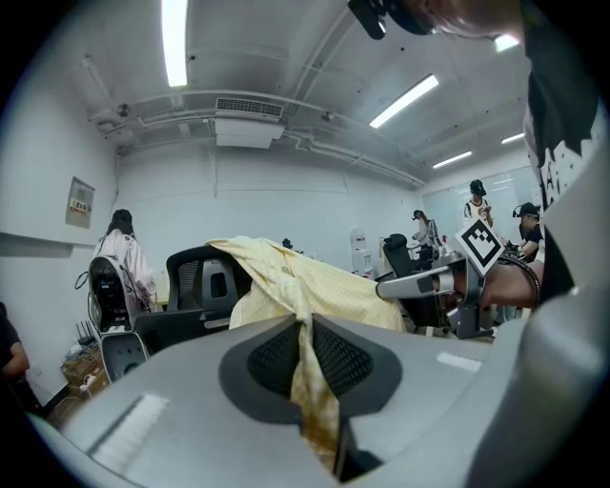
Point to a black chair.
[186, 276]

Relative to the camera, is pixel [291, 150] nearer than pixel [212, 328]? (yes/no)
No

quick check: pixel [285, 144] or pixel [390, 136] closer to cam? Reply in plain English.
Between pixel [390, 136] and pixel [285, 144], the nearer to the camera turns out to be pixel [285, 144].

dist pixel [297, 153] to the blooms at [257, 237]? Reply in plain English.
I don't see the blooms anywhere in the frame.

